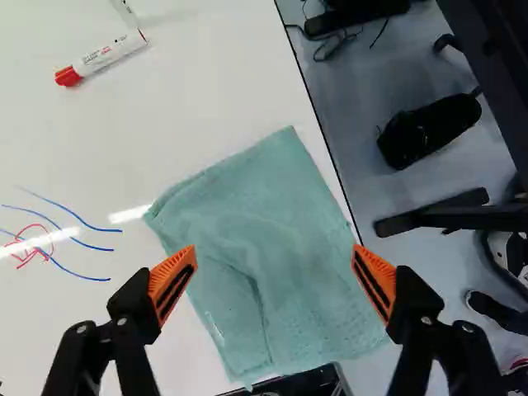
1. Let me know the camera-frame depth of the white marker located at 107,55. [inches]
9.2
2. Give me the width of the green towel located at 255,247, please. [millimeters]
198
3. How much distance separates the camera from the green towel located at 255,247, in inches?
8.3
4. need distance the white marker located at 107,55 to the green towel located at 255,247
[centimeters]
29.0
